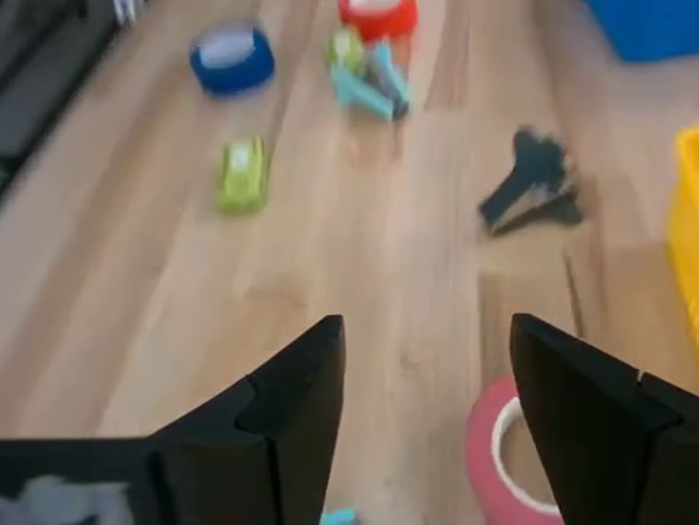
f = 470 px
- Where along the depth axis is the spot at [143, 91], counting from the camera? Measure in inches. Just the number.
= 15.2
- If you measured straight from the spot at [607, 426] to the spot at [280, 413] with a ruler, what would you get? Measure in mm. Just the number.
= 48
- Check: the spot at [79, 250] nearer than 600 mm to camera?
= yes
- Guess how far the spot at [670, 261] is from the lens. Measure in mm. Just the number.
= 211
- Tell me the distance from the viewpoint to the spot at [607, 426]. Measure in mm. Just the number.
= 67
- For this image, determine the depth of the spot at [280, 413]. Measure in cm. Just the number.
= 6.5
